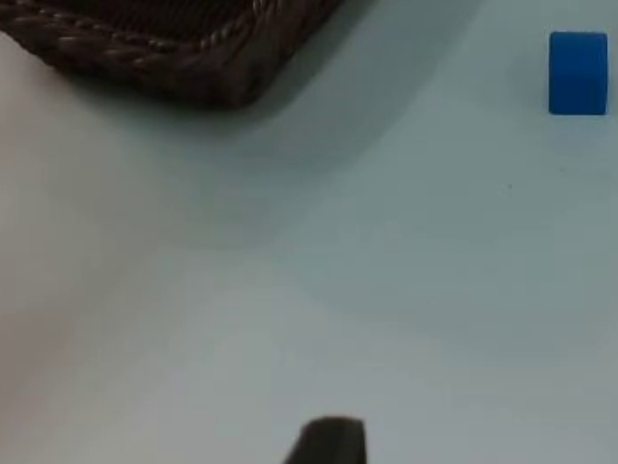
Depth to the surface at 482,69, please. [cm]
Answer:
56 cm
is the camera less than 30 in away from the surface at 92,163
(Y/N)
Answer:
Y
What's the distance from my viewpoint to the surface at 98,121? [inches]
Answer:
22 in
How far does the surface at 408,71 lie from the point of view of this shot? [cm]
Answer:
56 cm
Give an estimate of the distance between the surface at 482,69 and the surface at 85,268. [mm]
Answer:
222 mm
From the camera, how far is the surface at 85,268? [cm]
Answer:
50 cm
